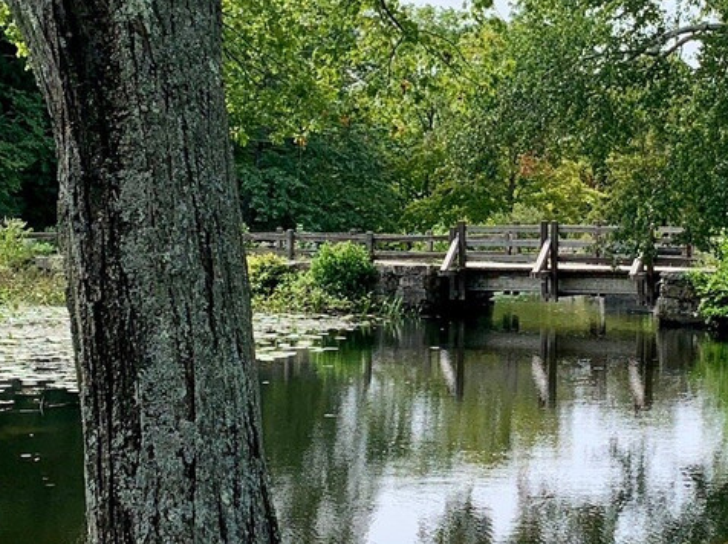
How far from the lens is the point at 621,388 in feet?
49.0

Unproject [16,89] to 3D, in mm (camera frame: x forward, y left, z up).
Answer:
(32737, 9334, 5004)

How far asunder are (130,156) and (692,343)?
60.8ft

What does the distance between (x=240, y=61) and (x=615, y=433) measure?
767cm

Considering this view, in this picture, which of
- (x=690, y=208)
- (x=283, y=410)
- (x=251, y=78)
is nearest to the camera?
(x=251, y=78)

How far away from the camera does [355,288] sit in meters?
24.6

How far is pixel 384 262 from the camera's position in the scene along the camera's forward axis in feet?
84.8

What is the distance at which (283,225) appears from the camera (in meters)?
35.5

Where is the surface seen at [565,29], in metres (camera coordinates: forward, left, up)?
(17.44, -3.09, 3.74)

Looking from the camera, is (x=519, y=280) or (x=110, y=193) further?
(x=519, y=280)

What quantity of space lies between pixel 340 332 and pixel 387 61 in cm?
1525

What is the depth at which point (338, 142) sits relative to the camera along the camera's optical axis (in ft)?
115

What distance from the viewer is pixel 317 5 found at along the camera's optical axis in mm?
5992

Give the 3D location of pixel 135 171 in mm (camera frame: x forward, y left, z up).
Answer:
(2431, 459, 207)

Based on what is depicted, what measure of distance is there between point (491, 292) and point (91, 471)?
24606 mm

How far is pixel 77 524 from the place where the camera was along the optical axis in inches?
324

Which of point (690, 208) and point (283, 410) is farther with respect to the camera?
point (690, 208)

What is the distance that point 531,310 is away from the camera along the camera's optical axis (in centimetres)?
2836

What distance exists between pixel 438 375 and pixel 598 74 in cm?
537

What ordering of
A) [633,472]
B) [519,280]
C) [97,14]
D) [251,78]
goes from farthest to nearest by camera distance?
[519,280] > [633,472] > [251,78] > [97,14]

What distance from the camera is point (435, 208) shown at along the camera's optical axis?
35720mm

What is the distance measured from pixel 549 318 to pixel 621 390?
37.1 ft

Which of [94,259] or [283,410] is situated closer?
[94,259]
